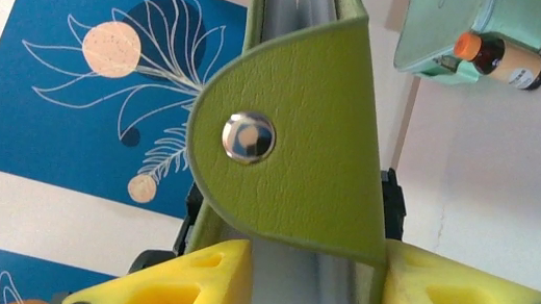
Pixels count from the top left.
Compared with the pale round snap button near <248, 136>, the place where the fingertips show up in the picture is lower.
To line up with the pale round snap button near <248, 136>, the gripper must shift left.
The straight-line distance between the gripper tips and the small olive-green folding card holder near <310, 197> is 2.6 cm.
